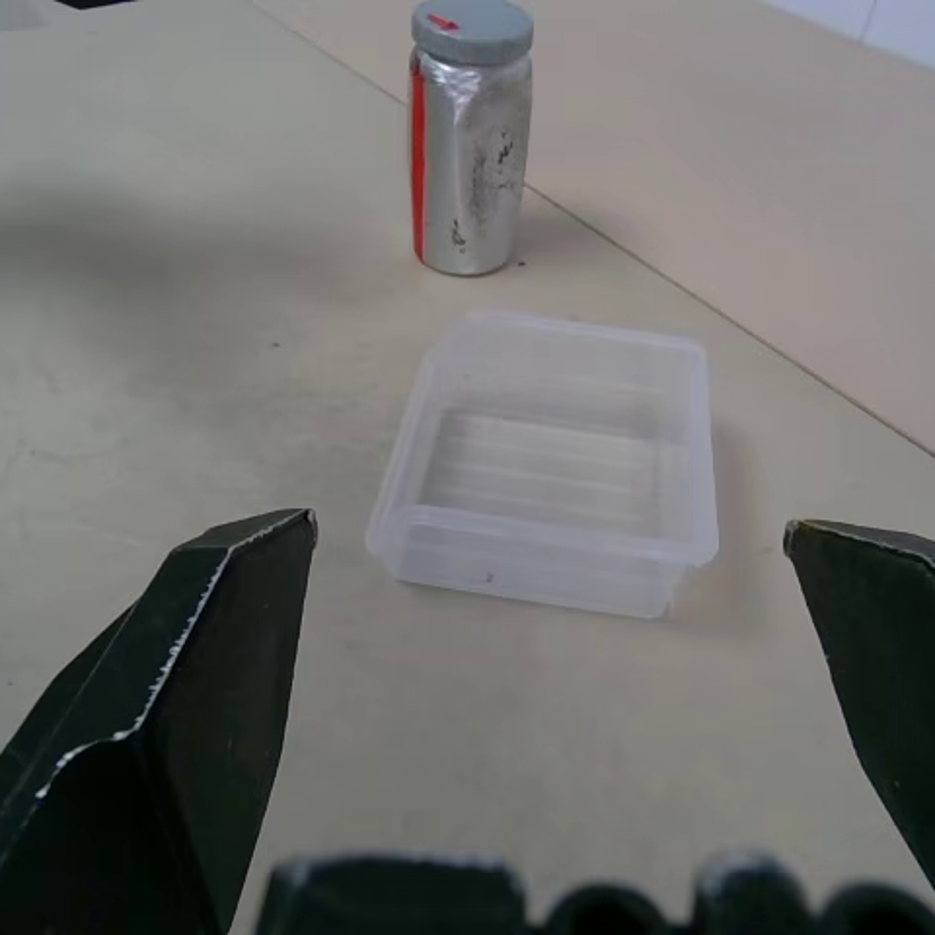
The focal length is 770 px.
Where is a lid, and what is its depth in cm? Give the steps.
Location: (456, 30)
Endpoints: (411, 32), (532, 32)
Size in pixels = 532 − 411 = 121 px
Real size ≈ 4.9 cm
Distance = focal length × real size ÷ size in pixels = 770 × 4.9 ÷ 121 = 31.2 cm
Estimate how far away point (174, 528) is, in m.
0.270
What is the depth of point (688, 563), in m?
0.252
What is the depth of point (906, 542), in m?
0.080
